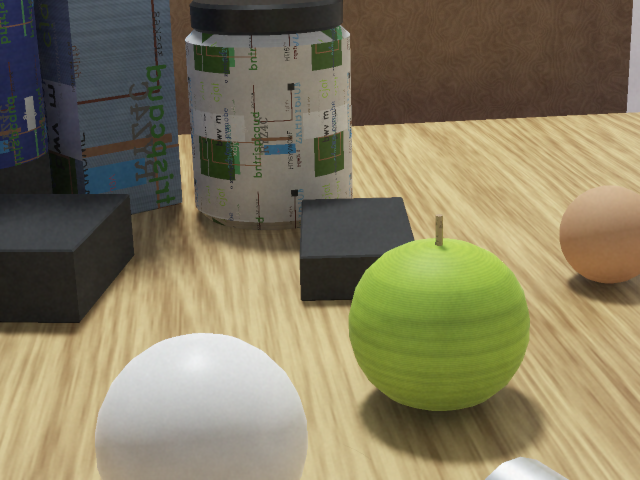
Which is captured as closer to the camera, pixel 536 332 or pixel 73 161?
pixel 536 332

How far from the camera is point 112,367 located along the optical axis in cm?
41.3

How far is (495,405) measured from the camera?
375 mm

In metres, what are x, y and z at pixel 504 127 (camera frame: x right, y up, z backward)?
(0.135, 0.082, -0.807)

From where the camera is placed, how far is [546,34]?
0.93 m

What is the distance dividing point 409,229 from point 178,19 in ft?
1.49

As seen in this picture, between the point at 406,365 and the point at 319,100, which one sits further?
the point at 319,100

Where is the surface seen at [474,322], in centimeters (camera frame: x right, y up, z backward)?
(4.8, -2.6, -34.3)

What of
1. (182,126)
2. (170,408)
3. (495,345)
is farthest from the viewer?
(182,126)

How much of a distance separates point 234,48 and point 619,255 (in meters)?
0.21

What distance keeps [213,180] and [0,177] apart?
107 mm

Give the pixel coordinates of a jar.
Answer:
[268, 109]

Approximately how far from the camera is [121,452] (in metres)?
0.28

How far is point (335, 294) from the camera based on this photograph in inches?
18.64

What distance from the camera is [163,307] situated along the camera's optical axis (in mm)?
472

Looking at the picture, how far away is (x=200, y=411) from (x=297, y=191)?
30.4cm

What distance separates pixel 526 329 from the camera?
359 mm

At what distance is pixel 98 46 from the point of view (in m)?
0.57
